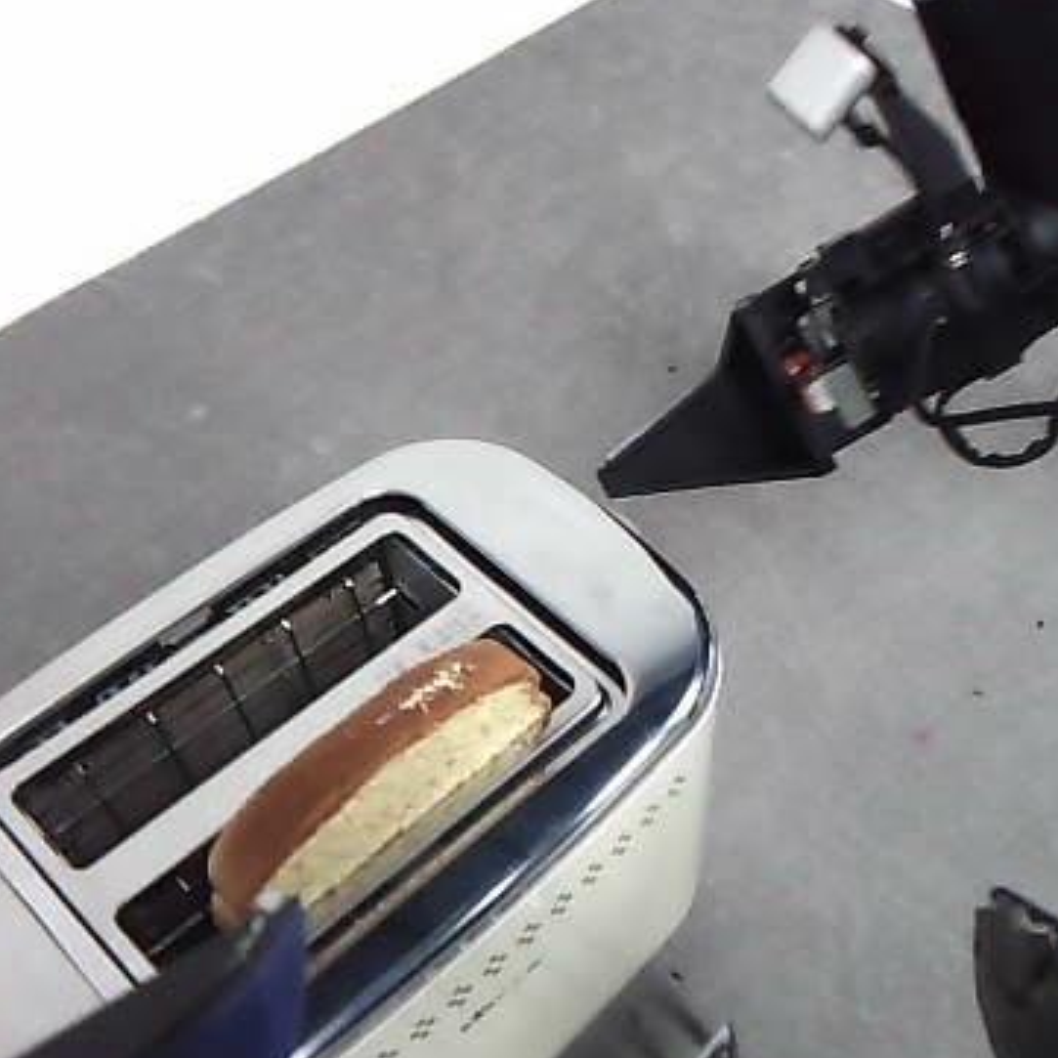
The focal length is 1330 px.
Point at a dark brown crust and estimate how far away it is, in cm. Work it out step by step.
Pixel: (317, 783)
Endpoints: (212, 877), (515, 651)
Size in the image = √((515 - 212)² + (877 - 651)²) = 378 px
Physical size ≈ 9.7 cm
Distance from the camera = focal length × physical size / size in the image = 1330 × 9.7 / 378 = 34.1 cm
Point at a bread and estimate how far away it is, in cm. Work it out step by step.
Pixel: (461, 710)
Endpoints: (218, 924), (517, 656)
Size in the image = √((517 - 218)² + (924 - 656)²) = 402 px
Physical size ≈ 10.2 cm
Distance from the camera = focal length × physical size / size in the image = 1330 × 10.2 / 402 = 33.7 cm
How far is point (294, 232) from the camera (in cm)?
79.5
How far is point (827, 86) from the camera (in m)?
0.409
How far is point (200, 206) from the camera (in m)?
0.796
